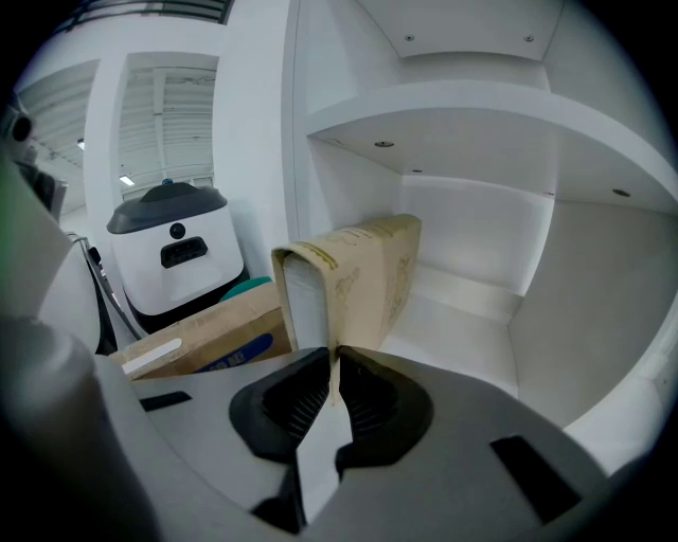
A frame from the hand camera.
**Give an estimate of the distance between the book at (366, 278) and the point at (466, 221). Measure in cm.**
About 23.9 centimetres.

**When you look at this photo, can you tell me which of the two, the point at (291, 187) or the shelf at (466, 319), is positioned farther away from the camera that took it?**
I think the shelf at (466, 319).

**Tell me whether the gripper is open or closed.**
The gripper looks closed, with its dark jaws brought together at the middle.

**Find out if the book at (366, 278) is farther than 30 centimetres from the camera
(yes/no)**
no

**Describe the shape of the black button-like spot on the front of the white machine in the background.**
It is round.

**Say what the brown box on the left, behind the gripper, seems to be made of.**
It seems to be made of cardboard.

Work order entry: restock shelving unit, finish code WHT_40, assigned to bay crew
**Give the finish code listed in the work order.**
WHT_40

